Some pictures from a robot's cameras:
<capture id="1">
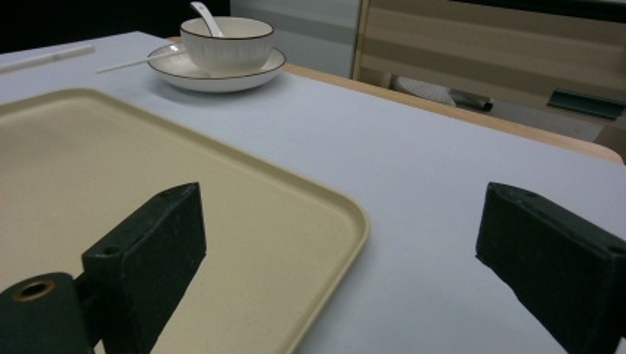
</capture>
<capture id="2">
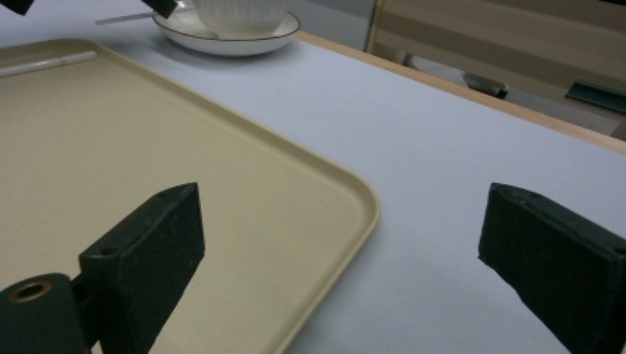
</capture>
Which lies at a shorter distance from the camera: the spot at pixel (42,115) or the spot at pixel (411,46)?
the spot at pixel (42,115)

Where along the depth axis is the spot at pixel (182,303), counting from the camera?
~15.3 cm

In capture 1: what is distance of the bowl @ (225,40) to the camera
~35.5 cm

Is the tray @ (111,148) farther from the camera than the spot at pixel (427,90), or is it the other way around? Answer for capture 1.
the spot at pixel (427,90)

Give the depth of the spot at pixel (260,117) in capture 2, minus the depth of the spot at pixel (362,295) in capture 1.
10.0 cm

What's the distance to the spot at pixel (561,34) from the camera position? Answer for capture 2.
~104.9 cm

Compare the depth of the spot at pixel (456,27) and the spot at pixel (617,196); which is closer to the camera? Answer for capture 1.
the spot at pixel (617,196)

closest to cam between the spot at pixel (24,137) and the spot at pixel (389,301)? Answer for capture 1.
the spot at pixel (389,301)

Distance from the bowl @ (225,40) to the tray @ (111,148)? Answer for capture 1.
~16.6 cm

